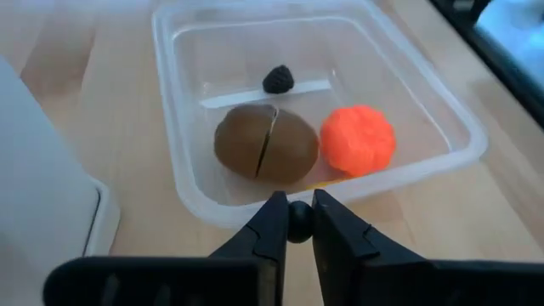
Tell me the distance from the camera to the small ribbed orange toy pumpkin. Use mm. No need to be exact. 180 mm.
Confirm or deny: the brown kiwi at (x=267, y=144) is wider than 140 mm. Write 1 for yes and 0 for no. 0
Compute the depth of the brown kiwi at (x=267, y=144) in camera coordinates. Use mm. No need to be exact. 161 mm.
